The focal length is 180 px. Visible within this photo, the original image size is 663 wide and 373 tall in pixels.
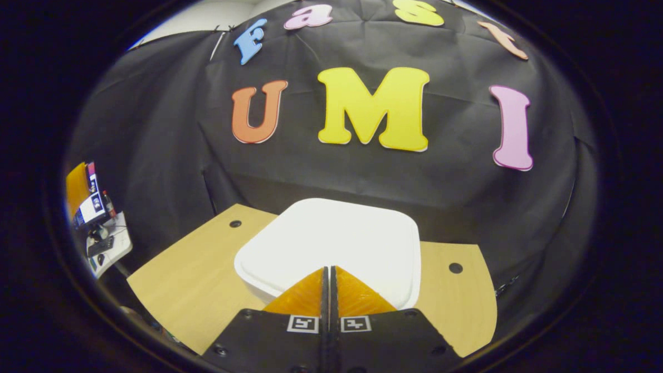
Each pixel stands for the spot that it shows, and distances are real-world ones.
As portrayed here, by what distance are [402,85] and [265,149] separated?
0.542 metres

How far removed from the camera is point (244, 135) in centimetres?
65.4

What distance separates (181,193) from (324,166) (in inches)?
31.79

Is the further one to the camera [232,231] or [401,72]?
[232,231]

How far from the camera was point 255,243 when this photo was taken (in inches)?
7.48

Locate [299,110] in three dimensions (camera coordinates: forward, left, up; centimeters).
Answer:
(55.1, 10.9, 29.7)

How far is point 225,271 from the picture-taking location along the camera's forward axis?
402 millimetres

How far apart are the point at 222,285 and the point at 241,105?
76.5 cm

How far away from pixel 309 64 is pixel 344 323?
0.714 meters

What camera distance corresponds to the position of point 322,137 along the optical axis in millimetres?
559

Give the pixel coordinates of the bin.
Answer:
(329, 243)

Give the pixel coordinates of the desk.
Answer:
(195, 285)

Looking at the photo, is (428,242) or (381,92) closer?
(381,92)

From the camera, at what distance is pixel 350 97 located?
19.11 inches

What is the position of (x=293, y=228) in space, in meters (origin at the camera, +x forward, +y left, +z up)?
(0.247, 0.054, -0.069)

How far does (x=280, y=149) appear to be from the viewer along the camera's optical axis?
615mm

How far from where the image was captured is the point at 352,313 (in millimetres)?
75

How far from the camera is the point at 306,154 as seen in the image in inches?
23.33

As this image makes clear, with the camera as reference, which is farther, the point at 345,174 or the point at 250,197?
the point at 250,197
